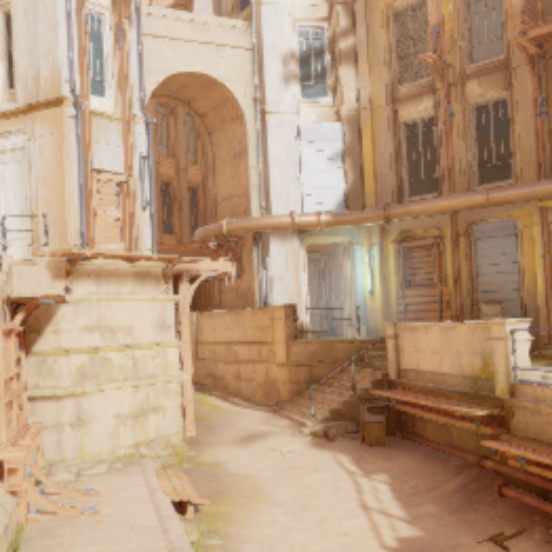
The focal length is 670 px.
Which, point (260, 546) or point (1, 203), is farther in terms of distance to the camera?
point (1, 203)

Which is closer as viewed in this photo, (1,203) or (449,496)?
(449,496)

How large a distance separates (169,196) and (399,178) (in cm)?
1290

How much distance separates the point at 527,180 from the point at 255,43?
9879 mm

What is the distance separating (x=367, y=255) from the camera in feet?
80.6

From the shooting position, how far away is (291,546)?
12.4 metres

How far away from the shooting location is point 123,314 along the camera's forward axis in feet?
54.9

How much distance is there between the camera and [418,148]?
2470 centimetres

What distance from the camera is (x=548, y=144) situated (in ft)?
71.8

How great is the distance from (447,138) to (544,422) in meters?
12.7

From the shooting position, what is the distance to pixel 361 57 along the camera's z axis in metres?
25.3

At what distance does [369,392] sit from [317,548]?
691cm

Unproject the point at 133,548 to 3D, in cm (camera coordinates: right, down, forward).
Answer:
(-215, 411, 971)

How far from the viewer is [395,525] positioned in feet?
43.3

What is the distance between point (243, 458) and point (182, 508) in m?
3.81

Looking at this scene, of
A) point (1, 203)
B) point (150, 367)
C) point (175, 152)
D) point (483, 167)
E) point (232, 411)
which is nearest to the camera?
point (150, 367)

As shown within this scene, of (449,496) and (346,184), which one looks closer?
(449,496)

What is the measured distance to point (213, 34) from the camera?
23.9 meters

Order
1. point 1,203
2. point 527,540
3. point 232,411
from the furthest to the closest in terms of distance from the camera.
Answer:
point 232,411 > point 1,203 > point 527,540

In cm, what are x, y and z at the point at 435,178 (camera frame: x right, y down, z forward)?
(493, -317, 2436)

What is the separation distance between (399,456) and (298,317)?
6952 mm

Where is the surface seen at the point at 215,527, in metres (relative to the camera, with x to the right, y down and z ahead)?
(-1.21, 4.87, 12.83)

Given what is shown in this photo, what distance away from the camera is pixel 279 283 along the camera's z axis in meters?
23.8
